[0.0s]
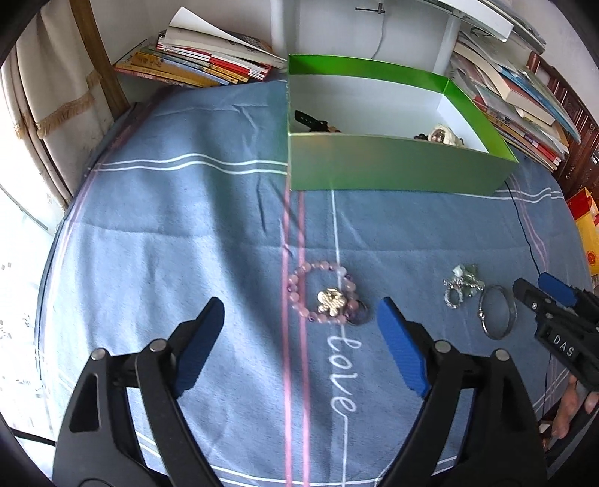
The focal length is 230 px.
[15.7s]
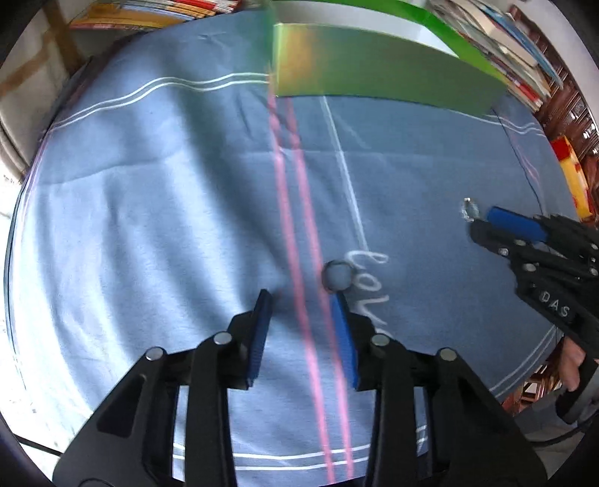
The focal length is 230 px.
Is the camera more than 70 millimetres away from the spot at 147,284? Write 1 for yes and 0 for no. 1
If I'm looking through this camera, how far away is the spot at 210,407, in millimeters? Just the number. 46
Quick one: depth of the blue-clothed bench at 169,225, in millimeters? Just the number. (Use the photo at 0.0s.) 208
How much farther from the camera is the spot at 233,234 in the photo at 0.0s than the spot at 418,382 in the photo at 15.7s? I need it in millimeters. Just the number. 140
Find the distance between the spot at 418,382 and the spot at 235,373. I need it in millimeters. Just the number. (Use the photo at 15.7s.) 65
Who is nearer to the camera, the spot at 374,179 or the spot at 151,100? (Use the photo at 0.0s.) spot at 374,179
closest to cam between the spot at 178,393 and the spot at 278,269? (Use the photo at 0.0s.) spot at 178,393
